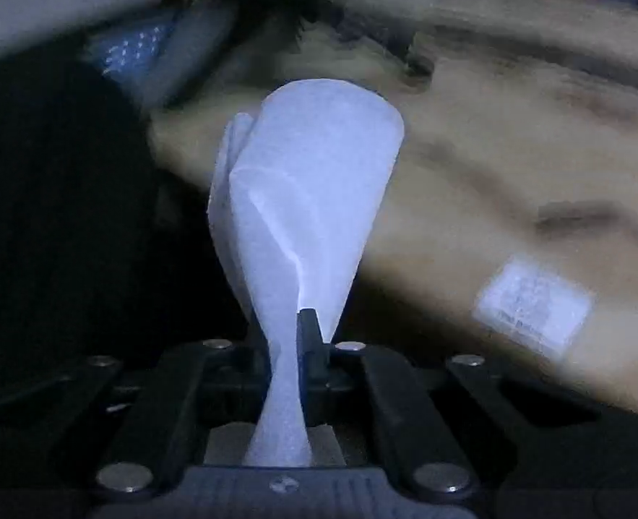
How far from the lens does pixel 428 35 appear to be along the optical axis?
1.854 feet

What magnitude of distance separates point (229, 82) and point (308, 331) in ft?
1.272

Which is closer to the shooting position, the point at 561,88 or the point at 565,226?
the point at 565,226

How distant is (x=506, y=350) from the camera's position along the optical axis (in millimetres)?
212

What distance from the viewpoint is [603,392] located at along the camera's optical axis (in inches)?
7.37

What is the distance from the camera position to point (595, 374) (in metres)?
0.194

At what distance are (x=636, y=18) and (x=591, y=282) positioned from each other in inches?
24.54

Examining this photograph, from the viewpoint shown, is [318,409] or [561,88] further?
[561,88]

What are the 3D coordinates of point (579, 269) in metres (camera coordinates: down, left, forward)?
(0.008, -0.127, 0.243)

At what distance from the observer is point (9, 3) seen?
1.895m

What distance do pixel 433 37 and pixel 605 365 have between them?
1.513ft

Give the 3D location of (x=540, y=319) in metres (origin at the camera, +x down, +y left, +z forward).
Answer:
(0.028, -0.097, 0.222)

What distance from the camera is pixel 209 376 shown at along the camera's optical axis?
0.311 ft

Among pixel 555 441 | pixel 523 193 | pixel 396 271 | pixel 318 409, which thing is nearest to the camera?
pixel 555 441

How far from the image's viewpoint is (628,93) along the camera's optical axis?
41.1cm

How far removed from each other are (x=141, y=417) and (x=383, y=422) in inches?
1.35

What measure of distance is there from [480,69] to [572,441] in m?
0.464

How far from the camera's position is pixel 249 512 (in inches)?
2.17

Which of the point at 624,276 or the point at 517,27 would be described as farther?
the point at 517,27

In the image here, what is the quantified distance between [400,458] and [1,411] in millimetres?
59

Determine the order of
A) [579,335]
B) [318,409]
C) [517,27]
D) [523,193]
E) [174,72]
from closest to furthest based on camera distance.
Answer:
[318,409], [579,335], [523,193], [174,72], [517,27]

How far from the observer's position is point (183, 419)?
0.074 meters

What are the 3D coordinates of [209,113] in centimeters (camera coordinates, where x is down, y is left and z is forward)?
(-11.8, 8.9, 42.2)
